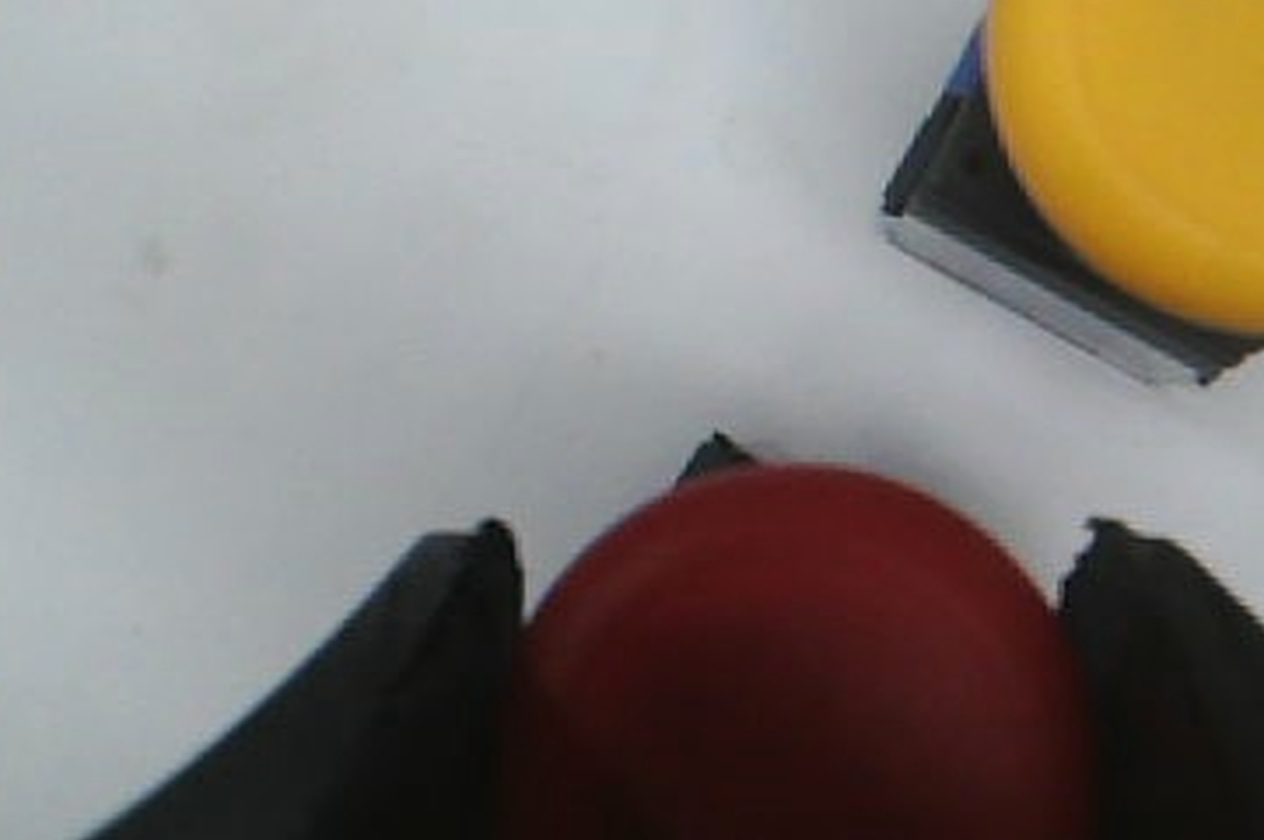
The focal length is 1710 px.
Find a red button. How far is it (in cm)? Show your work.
Position in the image: (796, 824)
Endpoints: (506, 765), (1089, 807)
Apparent size = √((1089 - 506)² + (807 - 765)²) = 585 px
Actual size ≈ 3.7 cm
Distance from the camera = focal length × actual size / apparent size = 1710 × 3.7 / 585 = 10.8 cm
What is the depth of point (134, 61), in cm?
18.6
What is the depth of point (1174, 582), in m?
0.113
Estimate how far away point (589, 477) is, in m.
0.182
